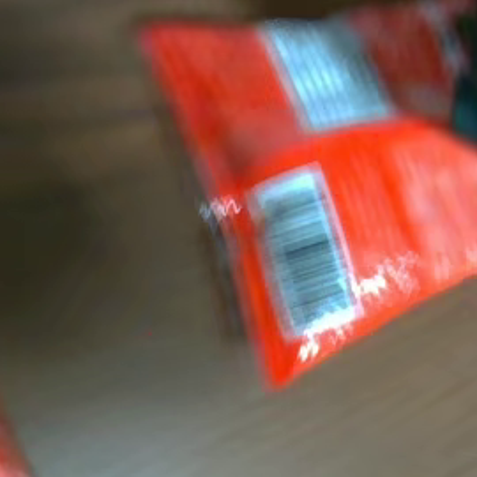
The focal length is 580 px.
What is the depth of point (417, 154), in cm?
17.2
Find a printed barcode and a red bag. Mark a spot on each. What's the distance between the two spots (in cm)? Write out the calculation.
Printed barcode: at (290, 198), depth ≈ 16.2 cm
Red bag: at (368, 209), depth ≈ 16.6 cm
Offset in the image plane ≈ 2.3 cm
Depth offset = 16.6 − 16.2 = 0.4 cm
Distance = √(offset in the image plane² + depth offset²) = √(2.3² + 0.4²) = 2.3 cm
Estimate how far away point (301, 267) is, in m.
0.164
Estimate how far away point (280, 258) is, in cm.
16.3
